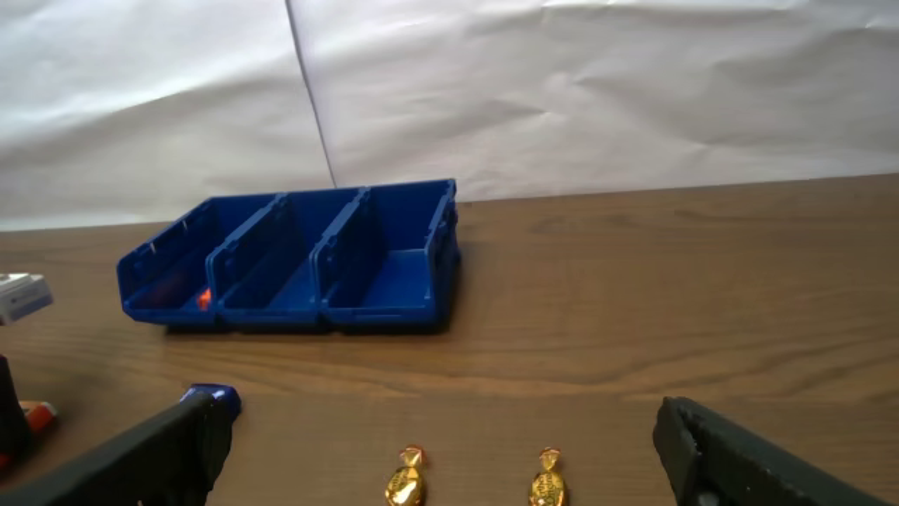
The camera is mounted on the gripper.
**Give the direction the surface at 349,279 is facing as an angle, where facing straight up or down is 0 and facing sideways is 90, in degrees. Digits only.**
85

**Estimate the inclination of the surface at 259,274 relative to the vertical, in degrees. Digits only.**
7

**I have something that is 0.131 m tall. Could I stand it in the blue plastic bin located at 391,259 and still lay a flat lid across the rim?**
No.

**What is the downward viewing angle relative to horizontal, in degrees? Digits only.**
30

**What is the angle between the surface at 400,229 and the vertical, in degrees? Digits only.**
10

